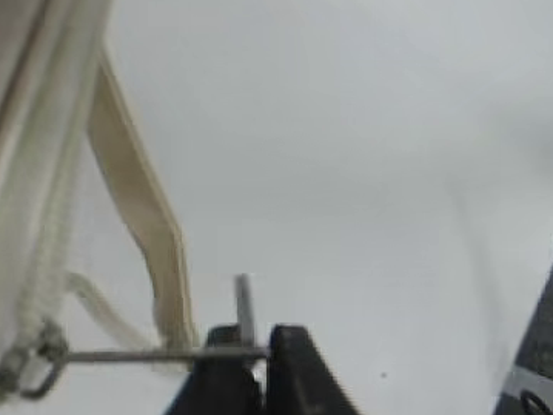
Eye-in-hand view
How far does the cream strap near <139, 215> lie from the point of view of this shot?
0.255m
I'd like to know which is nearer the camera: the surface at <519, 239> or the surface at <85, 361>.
the surface at <85, 361>
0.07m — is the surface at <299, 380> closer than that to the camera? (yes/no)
no
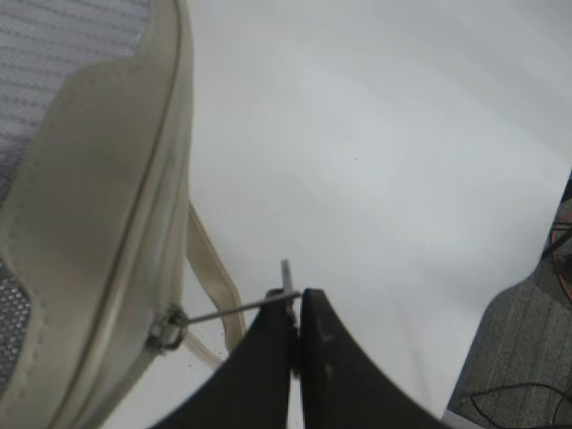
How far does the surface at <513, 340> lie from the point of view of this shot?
1.087m
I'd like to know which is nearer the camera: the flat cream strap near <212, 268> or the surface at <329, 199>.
the flat cream strap near <212, 268>
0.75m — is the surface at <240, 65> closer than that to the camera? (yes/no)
yes
